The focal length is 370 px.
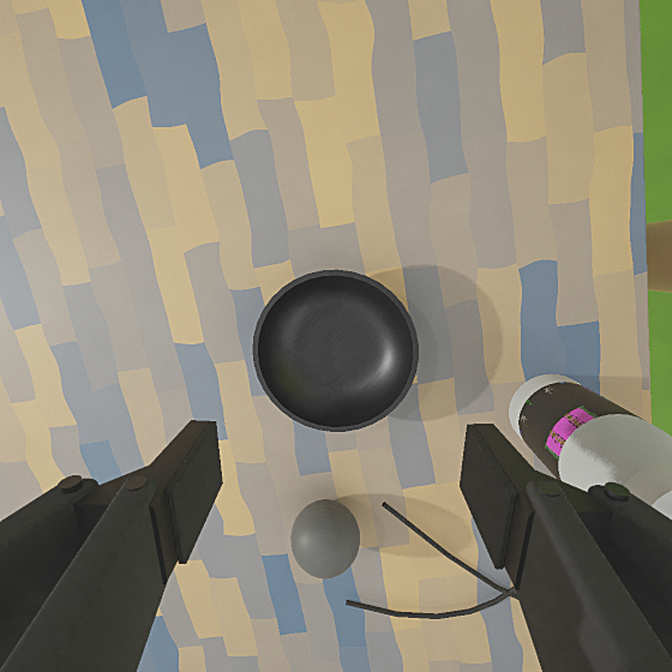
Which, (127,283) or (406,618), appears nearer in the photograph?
(127,283)

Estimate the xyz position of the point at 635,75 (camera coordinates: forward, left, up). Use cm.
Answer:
(18.7, -15.2, 13.2)

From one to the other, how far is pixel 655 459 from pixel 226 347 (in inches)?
8.44

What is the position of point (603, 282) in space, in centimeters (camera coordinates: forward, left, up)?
(20.8, -15.0, 3.0)

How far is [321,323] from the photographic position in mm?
220

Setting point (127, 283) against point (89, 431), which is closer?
point (127, 283)

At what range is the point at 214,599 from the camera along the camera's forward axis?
0.887 feet

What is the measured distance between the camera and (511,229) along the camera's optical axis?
20.6 centimetres

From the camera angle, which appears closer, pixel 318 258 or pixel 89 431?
pixel 318 258

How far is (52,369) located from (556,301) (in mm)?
318

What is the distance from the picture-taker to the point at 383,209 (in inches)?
8.23

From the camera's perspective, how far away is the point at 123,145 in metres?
0.21

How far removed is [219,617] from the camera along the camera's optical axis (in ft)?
0.90

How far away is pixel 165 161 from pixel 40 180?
79 millimetres

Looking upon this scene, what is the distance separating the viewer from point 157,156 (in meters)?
0.21

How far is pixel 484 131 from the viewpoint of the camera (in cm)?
19.8

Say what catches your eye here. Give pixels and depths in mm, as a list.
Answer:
- bottle [593, 439]: 154 mm
- ball [325, 539]: 209 mm
- bowl [335, 351]: 223 mm

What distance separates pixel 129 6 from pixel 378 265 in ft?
0.64
